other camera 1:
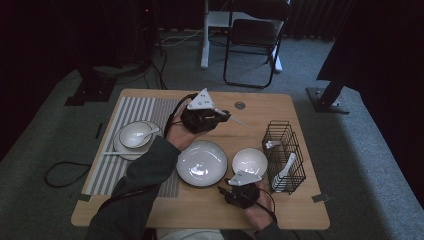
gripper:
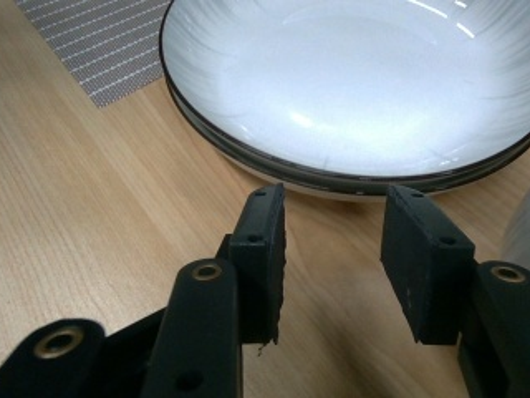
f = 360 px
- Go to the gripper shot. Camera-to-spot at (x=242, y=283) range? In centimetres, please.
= 7.5
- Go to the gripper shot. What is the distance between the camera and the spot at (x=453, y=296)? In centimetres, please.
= 7.0
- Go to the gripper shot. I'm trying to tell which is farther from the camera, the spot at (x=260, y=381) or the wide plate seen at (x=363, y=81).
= wide plate seen at (x=363, y=81)
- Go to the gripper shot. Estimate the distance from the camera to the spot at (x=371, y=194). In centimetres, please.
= 12.0
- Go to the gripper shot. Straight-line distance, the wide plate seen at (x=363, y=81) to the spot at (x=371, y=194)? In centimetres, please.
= 8.8
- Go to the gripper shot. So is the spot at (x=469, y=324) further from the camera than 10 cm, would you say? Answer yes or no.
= No
